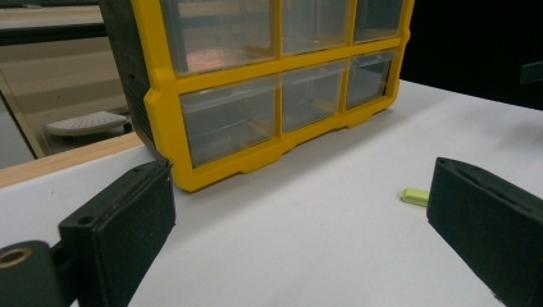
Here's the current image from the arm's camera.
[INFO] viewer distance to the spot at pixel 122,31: 0.251 m
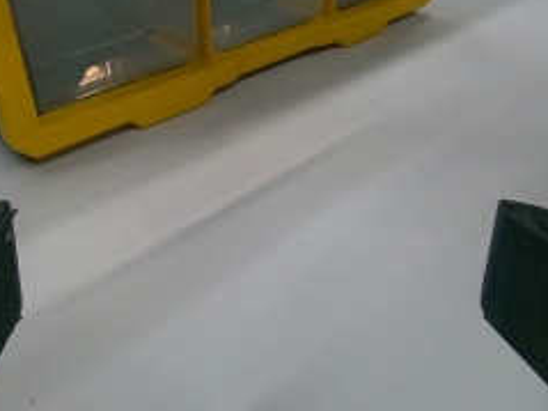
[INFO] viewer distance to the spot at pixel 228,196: 0.248 m
